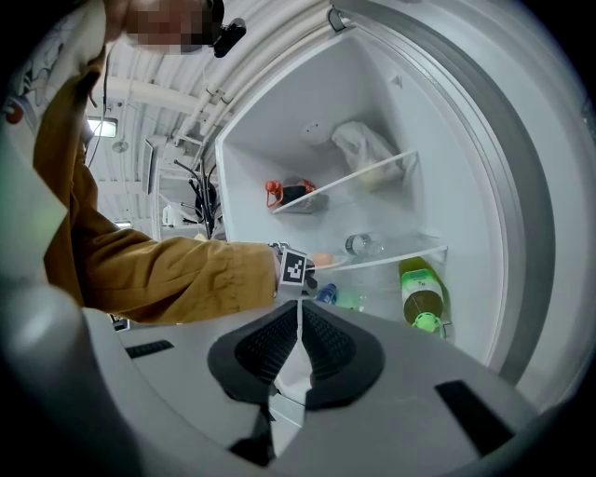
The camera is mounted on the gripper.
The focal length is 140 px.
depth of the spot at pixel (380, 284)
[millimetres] 500 millimetres.
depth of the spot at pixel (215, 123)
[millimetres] 1128 millimetres.
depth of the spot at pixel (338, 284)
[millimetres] 602 millimetres.
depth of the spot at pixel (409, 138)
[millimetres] 218 millimetres.
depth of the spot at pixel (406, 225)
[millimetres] 446 millimetres.
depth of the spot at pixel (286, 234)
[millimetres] 466 millimetres.
